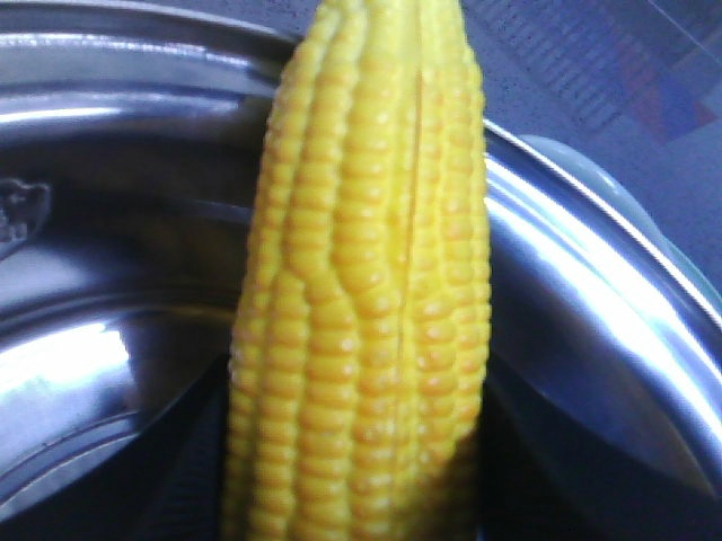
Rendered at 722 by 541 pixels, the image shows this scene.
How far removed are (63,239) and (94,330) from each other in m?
0.028

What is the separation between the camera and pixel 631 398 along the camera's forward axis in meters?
0.133

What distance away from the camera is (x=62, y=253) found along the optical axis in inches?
5.20

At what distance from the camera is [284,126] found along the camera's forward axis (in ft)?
0.301

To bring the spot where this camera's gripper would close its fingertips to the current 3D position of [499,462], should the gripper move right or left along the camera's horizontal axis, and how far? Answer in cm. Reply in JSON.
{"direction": "right", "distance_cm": 2.0}

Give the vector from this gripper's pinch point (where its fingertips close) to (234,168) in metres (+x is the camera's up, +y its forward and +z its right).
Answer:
(0.048, 0.008, -0.027)

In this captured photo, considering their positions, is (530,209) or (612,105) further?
(612,105)

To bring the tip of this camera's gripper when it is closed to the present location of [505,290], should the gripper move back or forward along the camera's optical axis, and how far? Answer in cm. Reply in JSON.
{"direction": "forward", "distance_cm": 1.9}

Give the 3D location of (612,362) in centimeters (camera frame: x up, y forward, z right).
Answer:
(-2.8, 13.3, 6.2)

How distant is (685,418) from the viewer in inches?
5.02

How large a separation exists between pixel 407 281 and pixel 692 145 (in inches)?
20.88

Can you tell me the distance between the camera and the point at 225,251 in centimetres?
14.5

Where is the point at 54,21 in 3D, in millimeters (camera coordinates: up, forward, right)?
(40, 99, -52)

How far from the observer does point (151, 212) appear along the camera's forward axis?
136mm

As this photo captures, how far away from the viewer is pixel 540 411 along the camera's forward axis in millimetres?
85

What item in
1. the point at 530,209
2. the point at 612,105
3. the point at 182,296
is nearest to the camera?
the point at 530,209

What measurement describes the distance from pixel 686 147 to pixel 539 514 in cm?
53.6

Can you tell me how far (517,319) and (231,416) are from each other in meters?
0.082

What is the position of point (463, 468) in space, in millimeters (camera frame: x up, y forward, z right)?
(-33, 82, 16)

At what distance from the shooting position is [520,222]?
133mm

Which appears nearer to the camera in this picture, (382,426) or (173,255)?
(382,426)

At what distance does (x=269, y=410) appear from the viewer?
8.3 cm

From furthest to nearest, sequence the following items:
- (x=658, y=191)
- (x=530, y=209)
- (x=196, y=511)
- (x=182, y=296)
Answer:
1. (x=658, y=191)
2. (x=182, y=296)
3. (x=530, y=209)
4. (x=196, y=511)

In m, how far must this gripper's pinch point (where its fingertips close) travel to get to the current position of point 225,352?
0.050

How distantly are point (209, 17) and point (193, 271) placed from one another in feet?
0.220

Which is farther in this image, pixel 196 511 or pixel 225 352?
pixel 225 352
